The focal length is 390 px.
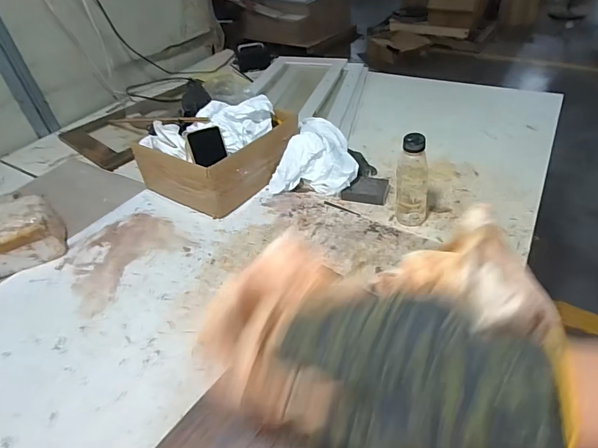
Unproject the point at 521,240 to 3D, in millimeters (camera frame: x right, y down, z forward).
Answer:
(439, 31, 746)

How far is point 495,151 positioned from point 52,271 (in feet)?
3.576

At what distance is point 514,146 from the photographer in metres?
1.020

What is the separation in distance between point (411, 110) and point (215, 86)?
614 millimetres

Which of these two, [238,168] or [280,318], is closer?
[280,318]

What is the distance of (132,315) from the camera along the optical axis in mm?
705

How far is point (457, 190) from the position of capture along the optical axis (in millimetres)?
894

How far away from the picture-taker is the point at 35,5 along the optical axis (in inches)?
45.18

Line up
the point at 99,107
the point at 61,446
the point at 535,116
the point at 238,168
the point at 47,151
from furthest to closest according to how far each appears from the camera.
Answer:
the point at 99,107, the point at 47,151, the point at 535,116, the point at 238,168, the point at 61,446

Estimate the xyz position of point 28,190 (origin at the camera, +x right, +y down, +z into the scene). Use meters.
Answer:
(-0.673, -0.085, 1.010)

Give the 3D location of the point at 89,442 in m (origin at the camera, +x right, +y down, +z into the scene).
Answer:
(-0.277, 0.289, 0.542)

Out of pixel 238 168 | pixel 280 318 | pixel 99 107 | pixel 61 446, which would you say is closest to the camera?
pixel 280 318

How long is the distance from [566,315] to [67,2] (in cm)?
212.4

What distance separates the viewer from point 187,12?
5.374ft

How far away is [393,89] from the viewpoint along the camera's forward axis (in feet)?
4.431

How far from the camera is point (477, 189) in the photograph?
930 millimetres

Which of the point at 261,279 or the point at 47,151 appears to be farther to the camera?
the point at 47,151

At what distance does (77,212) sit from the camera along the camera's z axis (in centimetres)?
96.2

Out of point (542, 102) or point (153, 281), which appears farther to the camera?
point (542, 102)

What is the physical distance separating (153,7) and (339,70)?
2.416 ft

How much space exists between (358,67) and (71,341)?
1.296 m

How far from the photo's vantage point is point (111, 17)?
4.483ft

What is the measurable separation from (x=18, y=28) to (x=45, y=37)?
2.81 inches
